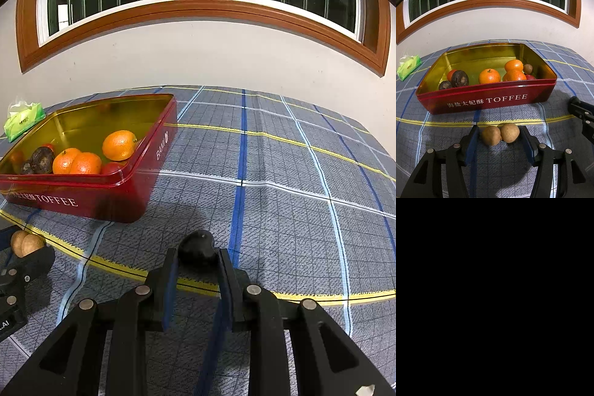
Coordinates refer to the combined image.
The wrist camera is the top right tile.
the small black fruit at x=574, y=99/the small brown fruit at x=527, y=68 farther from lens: the small brown fruit
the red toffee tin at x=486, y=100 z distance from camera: 0.133 m
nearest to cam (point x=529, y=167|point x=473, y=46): point x=529, y=167
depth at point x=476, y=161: 0.097 m
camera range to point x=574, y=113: 0.119 m
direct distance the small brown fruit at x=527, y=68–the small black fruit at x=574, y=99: 0.117 m
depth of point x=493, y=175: 0.085 m
